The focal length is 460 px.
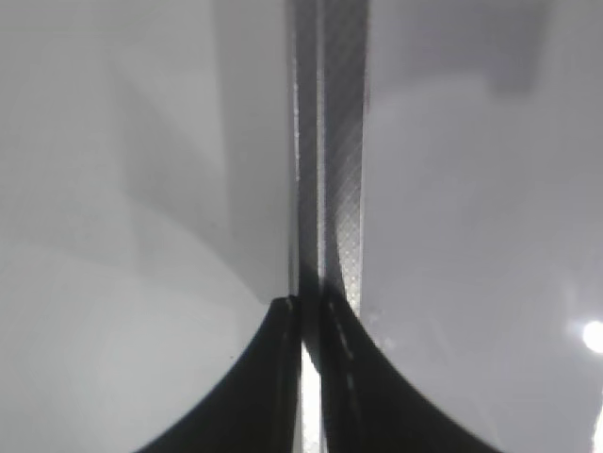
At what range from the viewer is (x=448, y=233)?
116 millimetres

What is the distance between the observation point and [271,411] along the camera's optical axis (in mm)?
71

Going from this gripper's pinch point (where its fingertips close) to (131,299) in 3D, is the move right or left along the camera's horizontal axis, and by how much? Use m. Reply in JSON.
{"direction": "left", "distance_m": 0.046}

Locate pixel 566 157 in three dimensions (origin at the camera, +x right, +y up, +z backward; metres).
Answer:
(0.063, 0.013, -0.112)

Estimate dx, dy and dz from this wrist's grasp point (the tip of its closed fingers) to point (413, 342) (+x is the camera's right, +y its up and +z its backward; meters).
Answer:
(0.028, -0.001, -0.009)

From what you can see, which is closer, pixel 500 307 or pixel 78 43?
pixel 78 43

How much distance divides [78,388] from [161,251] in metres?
0.047

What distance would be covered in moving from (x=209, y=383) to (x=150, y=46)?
8.9cm

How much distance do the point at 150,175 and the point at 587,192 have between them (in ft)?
0.350

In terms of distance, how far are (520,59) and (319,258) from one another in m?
0.063

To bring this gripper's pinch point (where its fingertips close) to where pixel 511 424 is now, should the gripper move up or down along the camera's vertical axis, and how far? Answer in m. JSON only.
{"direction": "down", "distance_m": 0.030}

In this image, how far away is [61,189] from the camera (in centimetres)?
10.8

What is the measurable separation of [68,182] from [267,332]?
0.188 ft

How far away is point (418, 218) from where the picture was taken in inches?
4.49

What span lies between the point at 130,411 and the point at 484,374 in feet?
0.332

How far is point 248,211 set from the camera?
111mm

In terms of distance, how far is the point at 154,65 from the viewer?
10.0 centimetres

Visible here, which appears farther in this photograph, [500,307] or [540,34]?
[500,307]

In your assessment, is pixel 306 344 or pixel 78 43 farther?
pixel 306 344

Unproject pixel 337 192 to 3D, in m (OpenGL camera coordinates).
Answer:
(0.009, 0.004, -0.109)

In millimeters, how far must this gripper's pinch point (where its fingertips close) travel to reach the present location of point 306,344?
3

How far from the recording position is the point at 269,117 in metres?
0.103

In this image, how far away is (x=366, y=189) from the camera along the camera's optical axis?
11.0cm

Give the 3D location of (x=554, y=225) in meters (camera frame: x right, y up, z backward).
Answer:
(0.064, -0.004, -0.118)

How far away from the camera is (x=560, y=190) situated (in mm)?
115
